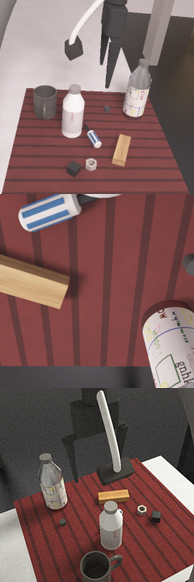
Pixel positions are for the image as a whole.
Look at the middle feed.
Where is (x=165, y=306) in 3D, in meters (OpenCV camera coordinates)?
(0.077, 0.017, 0.286)

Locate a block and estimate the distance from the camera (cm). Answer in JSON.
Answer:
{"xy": [19, 278], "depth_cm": 25.6}

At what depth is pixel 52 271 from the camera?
27.4 centimetres

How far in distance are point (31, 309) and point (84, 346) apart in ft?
0.281

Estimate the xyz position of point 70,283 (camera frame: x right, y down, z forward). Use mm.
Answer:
(-29, -8, 282)

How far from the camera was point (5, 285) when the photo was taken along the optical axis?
0.260 m

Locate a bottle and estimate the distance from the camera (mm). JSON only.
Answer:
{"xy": [187, 365], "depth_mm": 215}

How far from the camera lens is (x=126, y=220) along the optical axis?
246 millimetres

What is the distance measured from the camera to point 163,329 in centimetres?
26.1

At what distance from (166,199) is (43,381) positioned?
1779mm

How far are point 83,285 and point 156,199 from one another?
0.114 m

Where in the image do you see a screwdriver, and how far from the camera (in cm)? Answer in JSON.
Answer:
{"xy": [52, 210], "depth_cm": 21.9}

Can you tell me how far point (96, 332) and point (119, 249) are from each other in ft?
0.371

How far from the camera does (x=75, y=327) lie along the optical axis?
31.6cm

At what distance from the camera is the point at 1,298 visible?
292 millimetres

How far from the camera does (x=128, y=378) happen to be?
5.889 ft

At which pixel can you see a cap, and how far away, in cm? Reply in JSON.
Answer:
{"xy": [192, 264], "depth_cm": 25.5}

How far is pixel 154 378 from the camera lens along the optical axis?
0.243 meters
